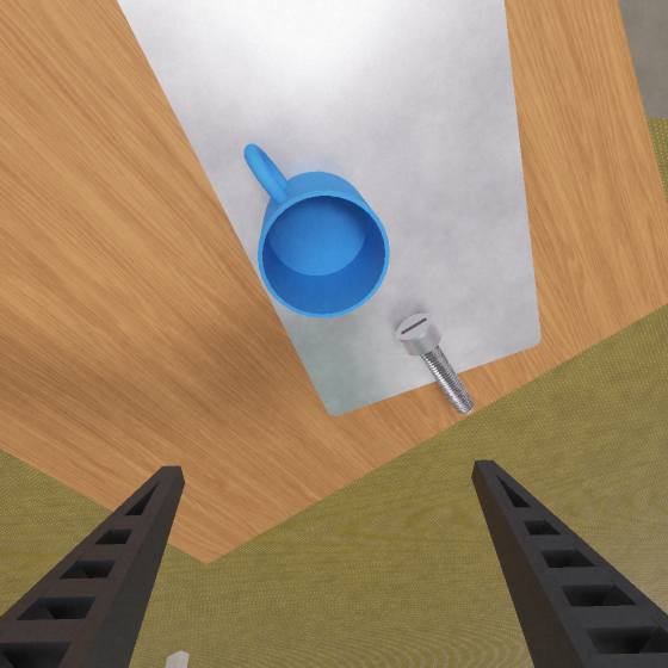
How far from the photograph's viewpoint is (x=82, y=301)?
33.9 cm

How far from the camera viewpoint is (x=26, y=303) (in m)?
0.336

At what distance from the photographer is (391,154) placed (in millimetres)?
305

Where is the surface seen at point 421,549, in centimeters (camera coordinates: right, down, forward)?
(35.9, 88.1, 163.5)

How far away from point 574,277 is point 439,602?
200.7cm

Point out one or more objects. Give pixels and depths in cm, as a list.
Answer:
- bolt (424,341): 34.8 cm
- mug (317,241): 32.9 cm

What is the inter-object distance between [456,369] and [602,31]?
28.9 cm

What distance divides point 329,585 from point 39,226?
181.9cm

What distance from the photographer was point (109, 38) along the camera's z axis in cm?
25.4

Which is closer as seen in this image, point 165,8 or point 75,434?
point 165,8

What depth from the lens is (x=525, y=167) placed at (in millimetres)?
321

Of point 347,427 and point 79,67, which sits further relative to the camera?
point 347,427

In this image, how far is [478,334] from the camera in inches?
15.61

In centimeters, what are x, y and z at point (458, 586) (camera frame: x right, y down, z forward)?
(56.5, 114.4, 181.2)

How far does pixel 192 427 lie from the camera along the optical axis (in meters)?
0.420

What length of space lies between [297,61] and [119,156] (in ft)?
0.468

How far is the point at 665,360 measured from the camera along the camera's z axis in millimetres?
1251

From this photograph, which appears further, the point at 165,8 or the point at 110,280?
the point at 110,280
